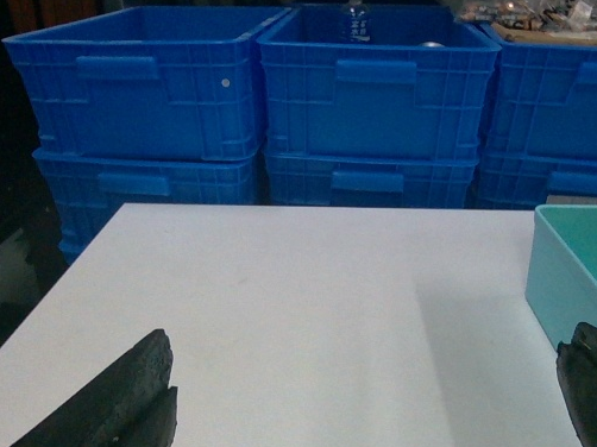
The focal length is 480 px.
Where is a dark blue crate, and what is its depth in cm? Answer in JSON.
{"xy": [301, 180], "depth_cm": 70.8}
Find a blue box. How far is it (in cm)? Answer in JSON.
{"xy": [145, 83], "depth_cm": 60.2}
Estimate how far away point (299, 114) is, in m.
0.659
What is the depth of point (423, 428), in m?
0.360
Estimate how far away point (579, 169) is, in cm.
69.5
